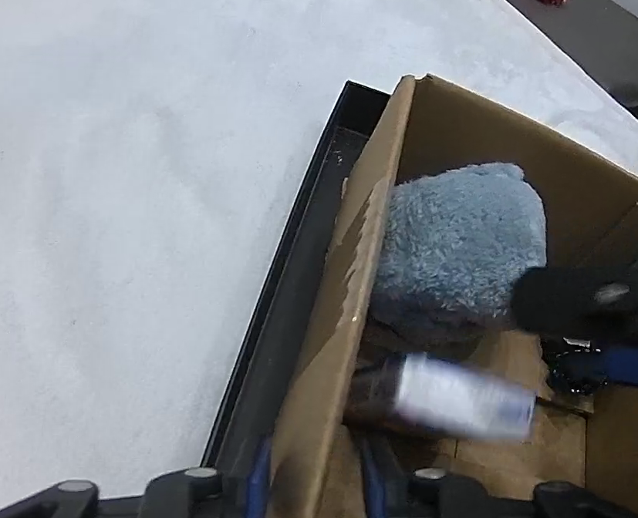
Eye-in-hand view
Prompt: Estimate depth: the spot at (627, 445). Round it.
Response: approximately 22 cm

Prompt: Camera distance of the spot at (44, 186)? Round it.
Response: approximately 28 cm

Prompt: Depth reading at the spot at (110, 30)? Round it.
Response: approximately 39 cm

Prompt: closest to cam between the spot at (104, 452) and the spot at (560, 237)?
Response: the spot at (104, 452)

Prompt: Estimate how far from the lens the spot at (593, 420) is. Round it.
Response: approximately 26 cm

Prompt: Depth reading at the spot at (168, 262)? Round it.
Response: approximately 27 cm

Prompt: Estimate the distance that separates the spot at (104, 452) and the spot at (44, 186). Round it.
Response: approximately 15 cm

